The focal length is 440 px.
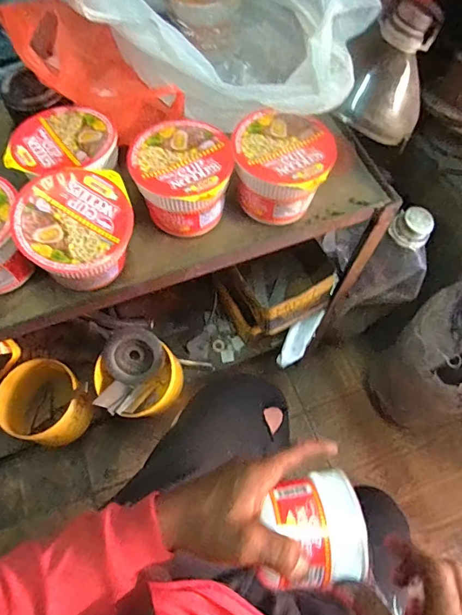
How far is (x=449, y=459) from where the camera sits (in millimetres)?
771

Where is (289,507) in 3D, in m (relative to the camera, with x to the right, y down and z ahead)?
(0.045, 0.157, 0.342)

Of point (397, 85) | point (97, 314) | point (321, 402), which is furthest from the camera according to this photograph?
point (321, 402)

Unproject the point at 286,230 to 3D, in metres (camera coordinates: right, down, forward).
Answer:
(0.057, -0.079, 0.448)

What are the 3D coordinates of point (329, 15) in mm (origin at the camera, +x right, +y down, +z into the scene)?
(83, -247, 369)

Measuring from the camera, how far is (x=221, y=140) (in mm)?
399

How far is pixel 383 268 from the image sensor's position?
1.965 ft

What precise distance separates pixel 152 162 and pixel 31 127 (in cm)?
11.9

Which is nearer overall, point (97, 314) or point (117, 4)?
point (117, 4)

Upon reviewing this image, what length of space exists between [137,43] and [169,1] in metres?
0.108

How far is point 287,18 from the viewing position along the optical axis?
455 mm

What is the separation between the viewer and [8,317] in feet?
1.334

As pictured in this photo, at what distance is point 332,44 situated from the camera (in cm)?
37.4

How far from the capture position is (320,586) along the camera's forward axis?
1.096 feet

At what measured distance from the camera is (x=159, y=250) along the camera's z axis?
1.436 ft

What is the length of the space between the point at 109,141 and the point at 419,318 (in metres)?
0.484

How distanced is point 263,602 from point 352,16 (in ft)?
1.862

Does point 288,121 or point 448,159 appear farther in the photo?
point 448,159

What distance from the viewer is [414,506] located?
734mm

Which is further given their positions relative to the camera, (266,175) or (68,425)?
(68,425)

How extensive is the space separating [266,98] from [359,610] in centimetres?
42.5

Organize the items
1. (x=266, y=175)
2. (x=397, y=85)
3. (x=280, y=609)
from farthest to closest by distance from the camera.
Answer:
(x=397, y=85) → (x=280, y=609) → (x=266, y=175)

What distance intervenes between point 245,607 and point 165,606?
89 mm
